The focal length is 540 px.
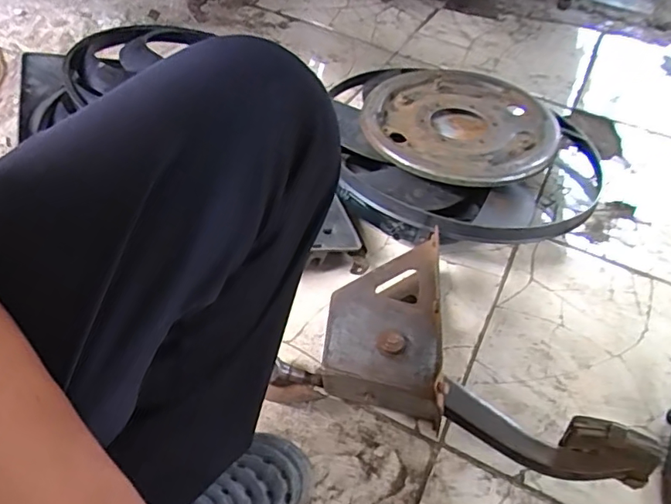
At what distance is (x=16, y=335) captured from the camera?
27.8 cm

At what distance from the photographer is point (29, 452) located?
0.786 ft

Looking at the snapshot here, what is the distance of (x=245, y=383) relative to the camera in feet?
1.267

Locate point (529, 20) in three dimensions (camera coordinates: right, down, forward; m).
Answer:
(0.391, -0.466, 1.079)

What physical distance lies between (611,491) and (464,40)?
33.95 inches

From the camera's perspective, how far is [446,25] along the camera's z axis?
3.656ft

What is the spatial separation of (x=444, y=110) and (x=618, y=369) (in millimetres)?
432

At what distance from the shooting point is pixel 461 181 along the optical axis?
696 mm

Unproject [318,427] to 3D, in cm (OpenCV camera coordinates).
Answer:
(-1.9, 20.2, 61.5)

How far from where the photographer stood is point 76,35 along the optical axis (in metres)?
1.052

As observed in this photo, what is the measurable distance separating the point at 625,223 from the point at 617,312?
0.166 meters

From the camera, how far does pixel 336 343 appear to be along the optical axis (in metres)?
0.621

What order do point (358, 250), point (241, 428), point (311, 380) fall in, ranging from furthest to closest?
point (358, 250), point (311, 380), point (241, 428)

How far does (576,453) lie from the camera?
518mm

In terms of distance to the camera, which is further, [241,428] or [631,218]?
[631,218]

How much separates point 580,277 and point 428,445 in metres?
0.331

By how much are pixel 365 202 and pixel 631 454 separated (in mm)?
423

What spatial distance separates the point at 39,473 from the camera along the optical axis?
0.238 m

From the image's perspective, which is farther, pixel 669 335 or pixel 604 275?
pixel 604 275

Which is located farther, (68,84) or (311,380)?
(68,84)

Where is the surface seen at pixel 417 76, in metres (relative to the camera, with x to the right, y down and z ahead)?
(0.129, -0.274, 0.840)

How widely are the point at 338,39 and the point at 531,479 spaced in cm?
90.5

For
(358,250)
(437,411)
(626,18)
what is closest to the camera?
(437,411)
